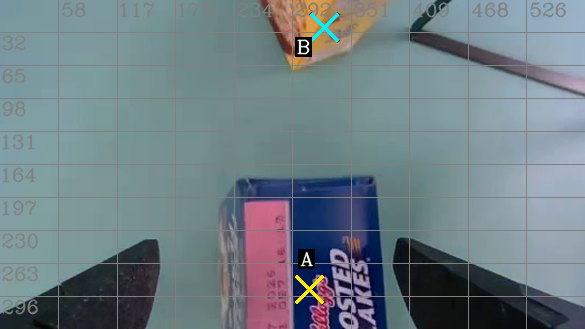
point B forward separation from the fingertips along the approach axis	11.5 centimeters
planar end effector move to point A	right 0.2 centimeters; down 0.2 centimeters
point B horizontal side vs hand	right
